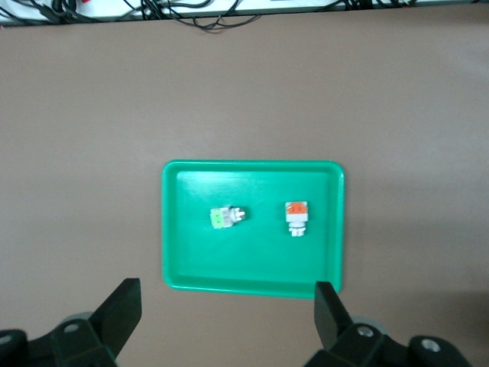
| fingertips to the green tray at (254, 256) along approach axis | 15.8 inches |
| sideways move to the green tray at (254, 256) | right: 0.9 inches |
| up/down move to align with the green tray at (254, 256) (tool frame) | down: 4.3 inches |
